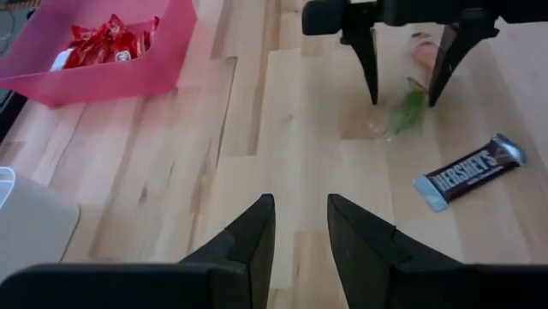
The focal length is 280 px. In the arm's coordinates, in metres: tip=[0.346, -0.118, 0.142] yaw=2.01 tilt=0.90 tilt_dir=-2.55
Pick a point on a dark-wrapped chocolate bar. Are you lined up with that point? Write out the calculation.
Dark-wrapped chocolate bar: pixel (457, 178)
Going straight down, the gripper lands at: (321, 267)
Gap right in the image ≈ 0.119 m
Gap up in the image ≈ 0.063 m
Image right, in the arm's axes = (cos(yaw), sin(yaw)) = (cos(2.01), sin(2.01)) = (-0.425, 0.905)
Image up, in the arm's axes = (-sin(yaw), cos(yaw)) = (-0.905, -0.425)
Move = gap right × image right + gap up × image up = 0.119 × (-0.425, 0.905) + 0.063 × (-0.905, -0.425) = (-0.108, 0.081) m
Target = tip + move = (0.346, -0.118) + (-0.108, 0.081) = (0.238, -0.037) m
Distance to move = √((-0.108)² + 0.081²) = 0.135 m
Lined up (within 0.02 m)? 0.135 ≥ 0.02, so no
